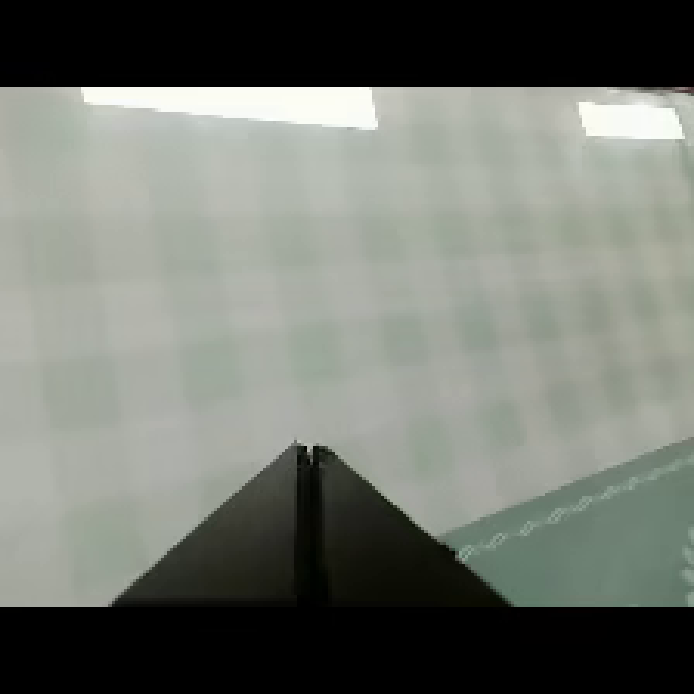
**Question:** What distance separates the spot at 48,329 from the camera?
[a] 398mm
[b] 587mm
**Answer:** [a] 398mm

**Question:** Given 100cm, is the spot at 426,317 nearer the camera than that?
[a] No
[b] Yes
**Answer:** [b] Yes

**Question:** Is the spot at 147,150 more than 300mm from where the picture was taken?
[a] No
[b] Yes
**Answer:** [b] Yes

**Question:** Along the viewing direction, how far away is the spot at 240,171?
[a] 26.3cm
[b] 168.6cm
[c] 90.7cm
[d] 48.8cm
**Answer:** [d] 48.8cm

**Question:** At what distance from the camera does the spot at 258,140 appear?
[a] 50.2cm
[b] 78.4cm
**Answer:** [a] 50.2cm

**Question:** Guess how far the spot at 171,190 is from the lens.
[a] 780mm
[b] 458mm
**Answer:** [b] 458mm

